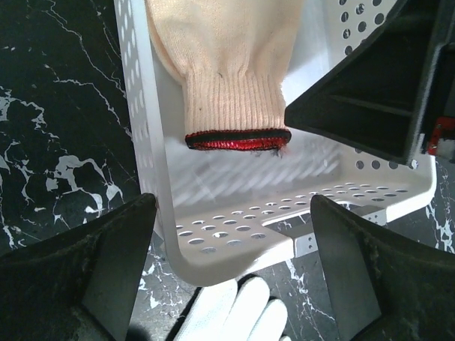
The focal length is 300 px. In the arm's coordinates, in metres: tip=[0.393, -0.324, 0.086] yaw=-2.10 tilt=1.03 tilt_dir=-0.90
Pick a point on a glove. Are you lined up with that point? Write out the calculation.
Glove: at (222, 315)
Where the gripper would land if it went straight down: (184, 194)
Error right in the picture ≈ 0.031 m
Error up in the picture ≈ -0.090 m
Picture right, in the arm's axes = (cos(yaw), sin(yaw)) = (cos(-2.10), sin(-2.10)) = (-0.505, -0.863)
Picture up, in the arm's axes = (-sin(yaw), cos(yaw)) = (0.863, -0.505)
Move = error right · picture right + error up · picture up = 0.031 · (-0.505, -0.863) + (-0.090) · (0.863, -0.505) = (-0.093, 0.019) m
Target = tip + move = (0.393, -0.324) + (-0.093, 0.019) = (0.300, -0.305) m
Length of the move = √((-0.093)² + 0.019²) = 0.095 m
Lined up (within 0.02 m)? 0.095 ≥ 0.02, so no
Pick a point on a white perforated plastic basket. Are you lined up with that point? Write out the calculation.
White perforated plastic basket: at (219, 196)
Where the gripper would land if it went straight down: (184, 194)
Error right in the picture ≈ 0.028 m
Error up in the picture ≈ -0.002 m
Picture right, in the arm's axes = (cos(yaw), sin(yaw)) = (cos(-2.10), sin(-2.10)) = (-0.505, -0.863)
Picture up, in the arm's axes = (-sin(yaw), cos(yaw)) = (0.863, -0.505)
Move = error right · picture right + error up · picture up = 0.028 · (-0.505, -0.863) + (-0.002) · (0.863, -0.505) = (-0.016, -0.023) m
Target = tip + move = (0.393, -0.324) + (-0.016, -0.023) = (0.377, -0.347) m
Length of the move = √((-0.016)² + (-0.023)²) = 0.028 m
Lined up (within 0.02 m)? 0.028 ≥ 0.02, so no
